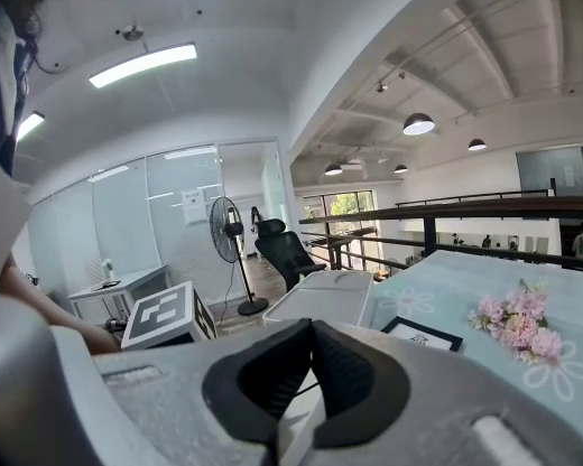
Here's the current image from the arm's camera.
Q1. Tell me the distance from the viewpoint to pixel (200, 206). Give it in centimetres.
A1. 234.0 centimetres, roughly.

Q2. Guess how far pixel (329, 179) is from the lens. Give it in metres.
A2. Pixel (329, 179) sits about 5.294 metres away.

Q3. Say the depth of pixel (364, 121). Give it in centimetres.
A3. It's about 385.9 centimetres away.

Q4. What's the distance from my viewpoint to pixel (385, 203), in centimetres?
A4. The depth is 573.2 centimetres.

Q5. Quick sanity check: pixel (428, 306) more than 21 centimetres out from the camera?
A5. yes

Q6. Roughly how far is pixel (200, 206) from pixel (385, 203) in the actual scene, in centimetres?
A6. The distance is about 594.7 centimetres.

